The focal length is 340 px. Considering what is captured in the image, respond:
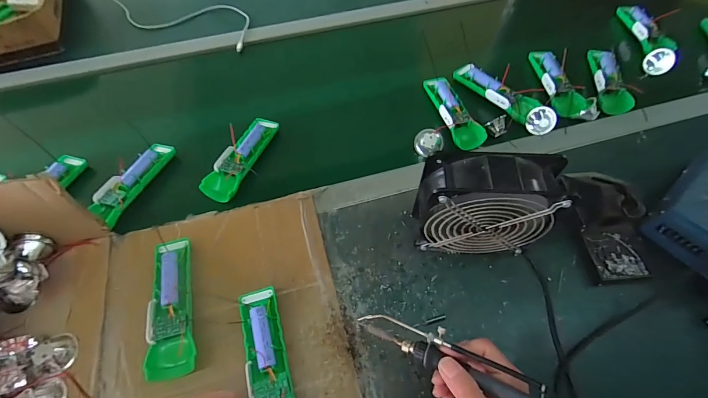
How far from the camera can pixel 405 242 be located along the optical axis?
46.0 centimetres

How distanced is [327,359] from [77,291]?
0.31 meters

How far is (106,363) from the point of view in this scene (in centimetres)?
37.6

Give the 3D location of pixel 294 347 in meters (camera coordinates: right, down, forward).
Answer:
(-0.068, 0.168, 0.388)

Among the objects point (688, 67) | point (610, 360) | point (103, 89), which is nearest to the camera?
point (610, 360)

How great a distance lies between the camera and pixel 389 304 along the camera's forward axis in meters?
0.42

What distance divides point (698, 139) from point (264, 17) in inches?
31.51

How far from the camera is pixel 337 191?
0.50 meters

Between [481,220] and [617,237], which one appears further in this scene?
[617,237]

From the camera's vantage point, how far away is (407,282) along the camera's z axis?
1.420 ft

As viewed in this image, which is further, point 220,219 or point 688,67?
point 688,67

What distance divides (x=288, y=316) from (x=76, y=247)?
0.29 m

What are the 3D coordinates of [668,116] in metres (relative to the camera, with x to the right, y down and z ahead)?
(0.422, -0.111, 0.461)

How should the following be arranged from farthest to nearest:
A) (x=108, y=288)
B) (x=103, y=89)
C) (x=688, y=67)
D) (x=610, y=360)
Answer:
(x=103, y=89)
(x=688, y=67)
(x=108, y=288)
(x=610, y=360)

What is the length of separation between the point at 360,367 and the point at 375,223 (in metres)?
0.18

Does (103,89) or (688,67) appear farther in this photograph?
(103,89)

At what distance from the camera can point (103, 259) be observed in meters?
0.44

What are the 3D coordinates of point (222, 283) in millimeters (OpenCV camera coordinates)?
(-167, 107, 434)

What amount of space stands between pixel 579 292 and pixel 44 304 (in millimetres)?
635

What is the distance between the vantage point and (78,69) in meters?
0.67

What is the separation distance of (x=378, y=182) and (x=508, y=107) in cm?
24.3

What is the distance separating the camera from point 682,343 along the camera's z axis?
368 millimetres

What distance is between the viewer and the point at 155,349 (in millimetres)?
367
